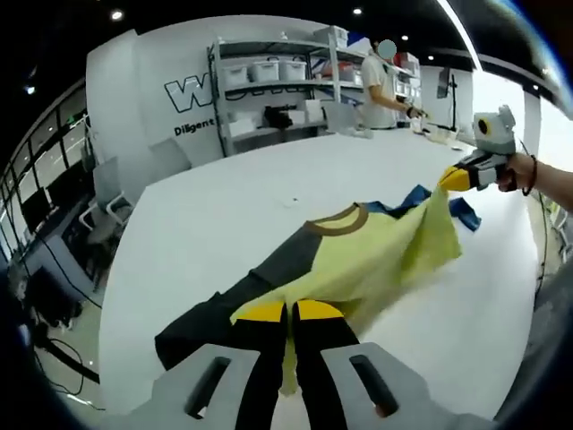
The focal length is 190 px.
- Find the distance between the spot at 210,125 and the camera. Use m.
= 2.12
- distance the spot at 380,222 and the spot at 271,69
Use m.
= 2.07
- Let me know the depth of the spot at 380,222. Use m.
= 0.33
- Could you check which is nearer to the camera, the spot at 226,101 or the spot at 164,125?
= spot at 164,125
